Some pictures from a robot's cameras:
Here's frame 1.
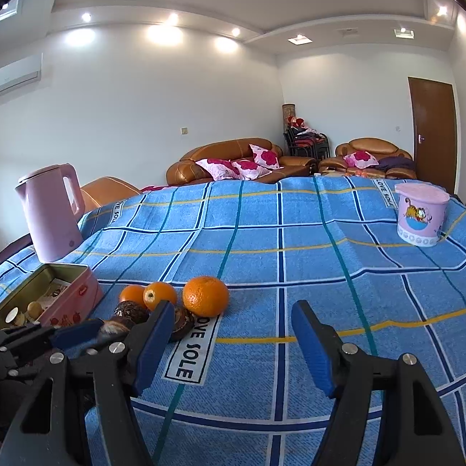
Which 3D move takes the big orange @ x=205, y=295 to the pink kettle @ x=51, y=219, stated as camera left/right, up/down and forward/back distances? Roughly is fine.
left 38 cm, up 11 cm, forward 17 cm
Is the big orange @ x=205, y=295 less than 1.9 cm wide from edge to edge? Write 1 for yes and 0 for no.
0
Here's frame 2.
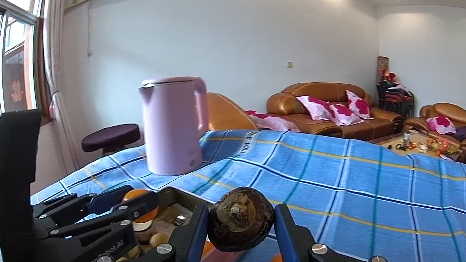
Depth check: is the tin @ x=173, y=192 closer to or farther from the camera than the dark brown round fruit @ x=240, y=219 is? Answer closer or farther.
farther
